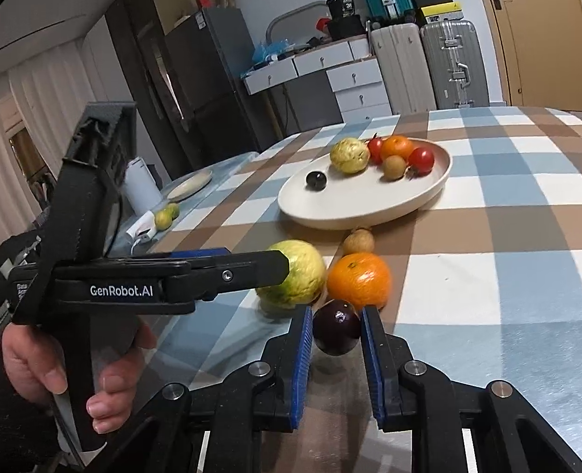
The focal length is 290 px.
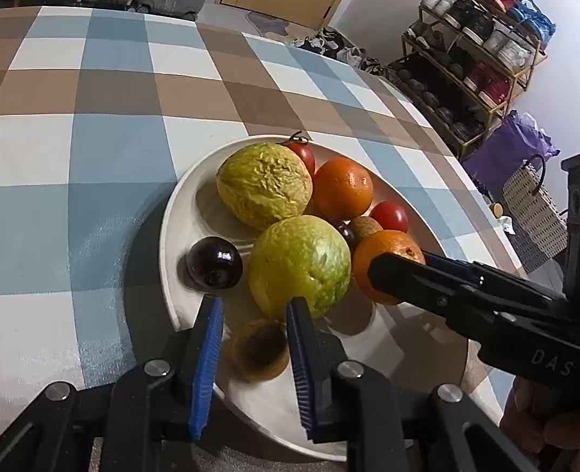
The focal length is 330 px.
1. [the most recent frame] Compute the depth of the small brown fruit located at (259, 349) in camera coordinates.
14.4 cm
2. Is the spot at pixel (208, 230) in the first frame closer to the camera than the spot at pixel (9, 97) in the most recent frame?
no
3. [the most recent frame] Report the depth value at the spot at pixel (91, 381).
12.4 cm
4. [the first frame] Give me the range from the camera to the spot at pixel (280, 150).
67.1 cm
